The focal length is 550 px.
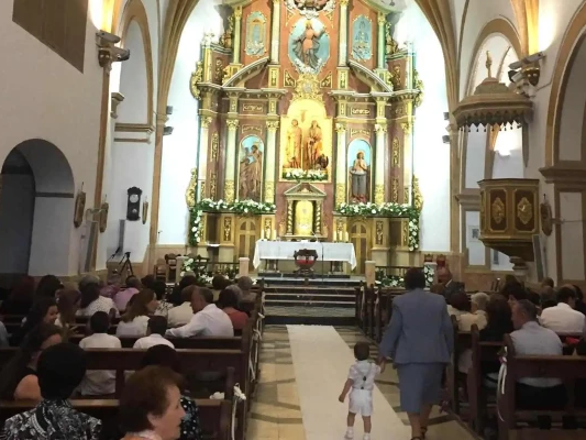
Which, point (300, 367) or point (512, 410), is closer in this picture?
point (512, 410)

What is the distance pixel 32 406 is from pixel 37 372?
544 millimetres

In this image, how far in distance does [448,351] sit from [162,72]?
1487cm

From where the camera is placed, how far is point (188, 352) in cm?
414

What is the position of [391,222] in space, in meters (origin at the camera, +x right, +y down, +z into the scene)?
(3.45, 0.10, 19.08)

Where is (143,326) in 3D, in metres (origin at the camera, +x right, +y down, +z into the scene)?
(-1.38, 0.98, 5.22)

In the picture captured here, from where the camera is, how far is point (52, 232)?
9664mm

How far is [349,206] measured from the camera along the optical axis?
18.9 meters

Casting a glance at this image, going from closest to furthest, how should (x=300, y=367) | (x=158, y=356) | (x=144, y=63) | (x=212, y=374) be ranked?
(x=158, y=356) < (x=212, y=374) < (x=300, y=367) < (x=144, y=63)

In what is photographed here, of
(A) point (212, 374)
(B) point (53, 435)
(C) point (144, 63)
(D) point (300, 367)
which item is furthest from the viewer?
(C) point (144, 63)

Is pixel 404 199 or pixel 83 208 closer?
pixel 83 208

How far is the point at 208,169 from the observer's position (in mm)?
19236

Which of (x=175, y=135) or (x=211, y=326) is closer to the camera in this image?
(x=211, y=326)

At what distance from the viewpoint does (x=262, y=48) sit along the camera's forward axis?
20.1 meters

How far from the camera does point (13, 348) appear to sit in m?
4.25

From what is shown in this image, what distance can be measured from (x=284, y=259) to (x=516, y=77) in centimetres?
872

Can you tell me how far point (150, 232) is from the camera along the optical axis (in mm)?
17829

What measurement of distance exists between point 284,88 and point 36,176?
11738 millimetres

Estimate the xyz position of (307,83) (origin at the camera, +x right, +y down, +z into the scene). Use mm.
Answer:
(520, -4893, 19770)

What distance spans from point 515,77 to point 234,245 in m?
10.7

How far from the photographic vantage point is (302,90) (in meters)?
19.8

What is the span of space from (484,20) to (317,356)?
9726mm

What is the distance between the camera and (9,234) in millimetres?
9853
